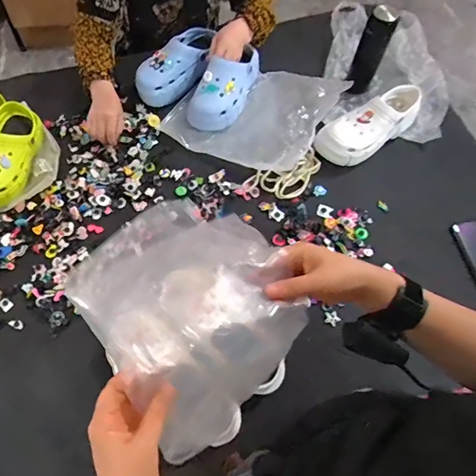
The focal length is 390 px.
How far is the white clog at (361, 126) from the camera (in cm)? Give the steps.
Edge pixels: (315, 151), (421, 92)
Real span ≈ 27.1 cm
Span in pixels = sqrt((421 - 315)^2 + (151 - 92)^2) = 121 px
Distance from the camera = focal length * real span / span in pixels = 390 * 27.1 / 121 = 87.3 cm
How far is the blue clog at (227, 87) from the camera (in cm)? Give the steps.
Edge pixels: (248, 44), (206, 131)
Real span ≈ 23.0 cm
Span in pixels = sqrt((248 - 206)^2 + (131 - 44)^2) = 97 px
Distance from the camera = focal length * real span / span in pixels = 390 * 23.0 / 97 = 92.5 cm
